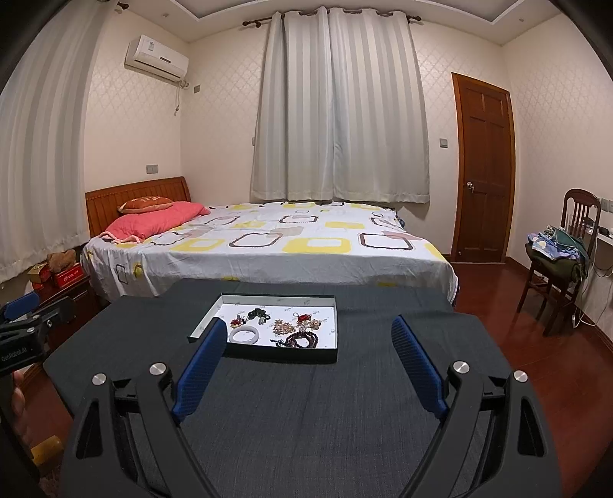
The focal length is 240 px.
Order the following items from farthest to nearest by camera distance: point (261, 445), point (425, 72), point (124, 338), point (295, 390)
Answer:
point (425, 72), point (124, 338), point (295, 390), point (261, 445)

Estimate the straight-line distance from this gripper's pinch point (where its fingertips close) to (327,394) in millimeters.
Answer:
302

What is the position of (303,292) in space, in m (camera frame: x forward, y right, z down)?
(0.746, -0.021, 0.110)

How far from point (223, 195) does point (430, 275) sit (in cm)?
215.1

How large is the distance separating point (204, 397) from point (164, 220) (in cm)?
144.7

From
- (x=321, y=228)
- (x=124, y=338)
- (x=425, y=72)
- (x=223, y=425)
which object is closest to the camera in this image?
(x=223, y=425)

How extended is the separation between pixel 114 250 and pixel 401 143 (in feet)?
7.587

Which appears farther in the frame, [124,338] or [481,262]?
[481,262]

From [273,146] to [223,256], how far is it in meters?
1.527

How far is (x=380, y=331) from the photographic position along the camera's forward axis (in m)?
0.511

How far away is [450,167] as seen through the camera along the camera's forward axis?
6.148 ft

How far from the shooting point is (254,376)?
1.303ft

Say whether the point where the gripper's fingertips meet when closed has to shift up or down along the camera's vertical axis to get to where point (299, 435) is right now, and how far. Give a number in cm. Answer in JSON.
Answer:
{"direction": "down", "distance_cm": 23.0}

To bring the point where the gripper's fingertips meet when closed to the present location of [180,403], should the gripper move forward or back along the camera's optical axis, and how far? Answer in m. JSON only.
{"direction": "back", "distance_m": 0.070}

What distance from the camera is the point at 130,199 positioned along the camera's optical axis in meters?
1.494

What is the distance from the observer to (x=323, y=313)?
1.946ft

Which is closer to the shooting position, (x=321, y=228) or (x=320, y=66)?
(x=321, y=228)

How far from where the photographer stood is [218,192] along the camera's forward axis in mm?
2287

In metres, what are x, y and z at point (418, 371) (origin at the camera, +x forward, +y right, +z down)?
(0.081, 0.045, 0.047)

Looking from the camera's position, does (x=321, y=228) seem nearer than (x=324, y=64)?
Yes

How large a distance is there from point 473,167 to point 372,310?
2.184 meters

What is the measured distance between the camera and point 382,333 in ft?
1.655

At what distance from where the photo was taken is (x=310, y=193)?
2.087 meters

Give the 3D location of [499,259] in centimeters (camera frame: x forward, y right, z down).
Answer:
(208.7, 220.8, 1.3)

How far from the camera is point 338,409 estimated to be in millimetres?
323

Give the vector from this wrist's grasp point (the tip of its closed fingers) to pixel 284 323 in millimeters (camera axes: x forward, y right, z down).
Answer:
(431, -62, 123)

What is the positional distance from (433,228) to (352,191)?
90.7 cm
